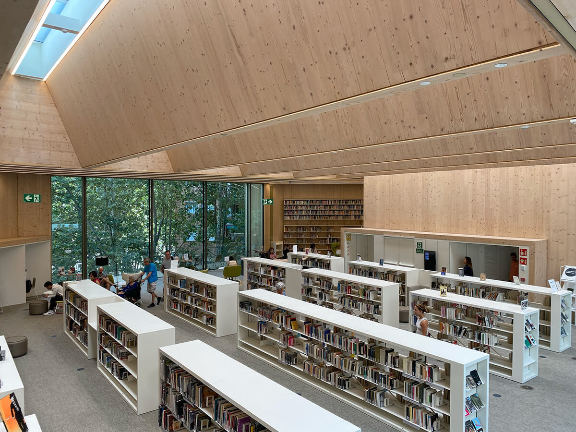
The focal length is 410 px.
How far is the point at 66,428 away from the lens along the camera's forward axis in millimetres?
5582

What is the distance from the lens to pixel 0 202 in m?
12.5

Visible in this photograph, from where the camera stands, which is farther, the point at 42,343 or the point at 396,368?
the point at 42,343

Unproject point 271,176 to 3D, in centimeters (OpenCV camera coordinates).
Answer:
(-68, -165, 1733)

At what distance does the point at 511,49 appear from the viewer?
325cm

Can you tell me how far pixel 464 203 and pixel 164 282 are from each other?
9788 mm

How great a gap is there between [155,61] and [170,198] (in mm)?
10827

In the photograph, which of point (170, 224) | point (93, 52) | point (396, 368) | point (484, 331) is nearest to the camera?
point (396, 368)

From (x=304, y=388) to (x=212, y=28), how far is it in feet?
18.2

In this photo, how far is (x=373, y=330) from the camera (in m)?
6.11

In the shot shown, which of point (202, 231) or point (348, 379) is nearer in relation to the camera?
point (348, 379)

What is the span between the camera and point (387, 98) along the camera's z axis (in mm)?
7086

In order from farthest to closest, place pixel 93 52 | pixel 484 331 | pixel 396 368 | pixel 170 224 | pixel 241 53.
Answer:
pixel 170 224
pixel 484 331
pixel 93 52
pixel 396 368
pixel 241 53

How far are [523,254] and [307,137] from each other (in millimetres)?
7009

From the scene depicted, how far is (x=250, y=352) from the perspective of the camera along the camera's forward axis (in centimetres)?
839

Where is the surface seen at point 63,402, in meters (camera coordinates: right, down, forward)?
(-3.46, 2.88, 6.33)

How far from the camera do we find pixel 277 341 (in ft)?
25.8

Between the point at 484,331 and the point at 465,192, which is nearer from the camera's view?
the point at 484,331

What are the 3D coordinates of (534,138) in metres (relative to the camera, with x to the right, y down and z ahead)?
(4.46, -1.42, 7.45)

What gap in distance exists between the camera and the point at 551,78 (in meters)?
5.14

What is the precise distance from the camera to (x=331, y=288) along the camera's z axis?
10.8 m

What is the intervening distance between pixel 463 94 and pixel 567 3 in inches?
166

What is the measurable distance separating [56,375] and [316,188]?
562 inches
